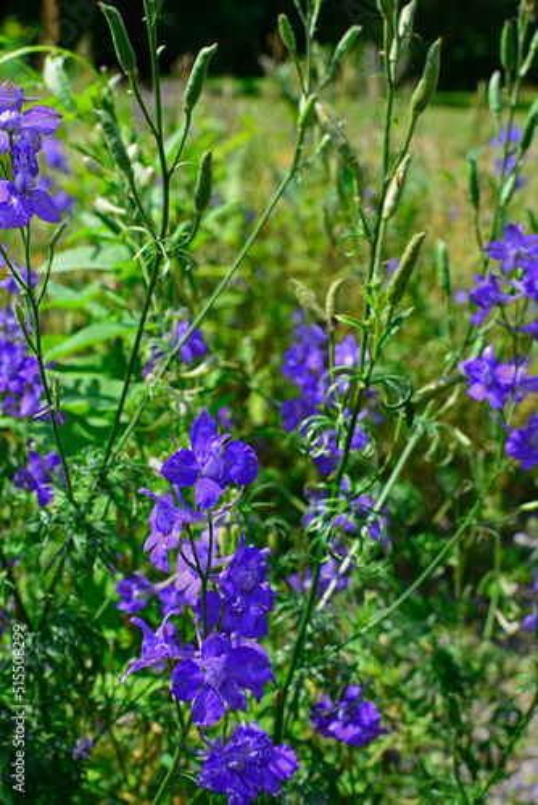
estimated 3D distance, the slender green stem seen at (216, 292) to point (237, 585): 108 millimetres
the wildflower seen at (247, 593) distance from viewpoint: 283 millimetres
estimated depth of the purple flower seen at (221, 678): 277 millimetres
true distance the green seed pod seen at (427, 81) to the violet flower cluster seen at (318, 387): 158 millimetres
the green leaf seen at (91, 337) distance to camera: 423 millimetres
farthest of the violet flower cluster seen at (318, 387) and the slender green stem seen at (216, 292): the violet flower cluster
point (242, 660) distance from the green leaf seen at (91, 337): 178 millimetres
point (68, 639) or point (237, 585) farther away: point (68, 639)
